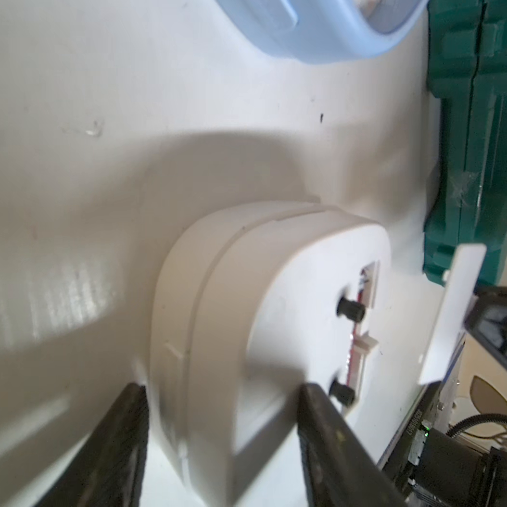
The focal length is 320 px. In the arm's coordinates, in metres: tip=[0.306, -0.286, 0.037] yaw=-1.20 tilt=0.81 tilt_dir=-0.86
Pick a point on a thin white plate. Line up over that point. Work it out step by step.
Thin white plate: pixel (453, 310)
Spot straight below the gripper: (222, 400)
Gap right in the picture ≈ 0.114 m
Gap up in the picture ≈ -0.001 m
Picture right, in the arm's axes = (cos(yaw), sin(yaw)) = (cos(-1.20), sin(-1.20)) = (0.362, -0.932)
Picture up, in the arm's axes = (-sin(yaw), cos(yaw)) = (0.932, 0.362)
Move = gap right × picture right + gap up × picture up = 0.114 × (0.362, -0.932) + (-0.001) × (0.932, 0.362) = (0.040, -0.107) m
Target = tip + move = (0.306, -0.286) + (0.040, -0.107) = (0.346, -0.393) m
Length of the move = √(0.040² + (-0.107)²) = 0.114 m
Lined up to begin with (within 0.02 m)? 0.114 ≥ 0.02, so no
